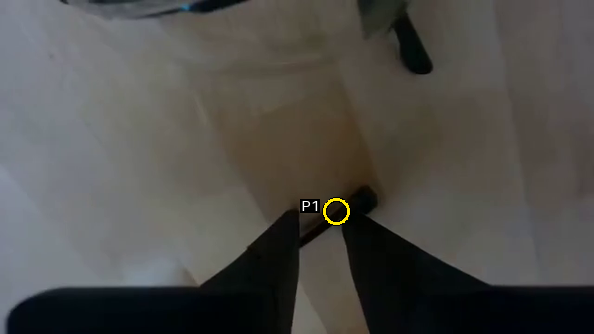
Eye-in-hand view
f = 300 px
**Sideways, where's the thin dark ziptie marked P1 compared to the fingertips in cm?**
Roughly 0.3 centimetres right for the thin dark ziptie marked P1.

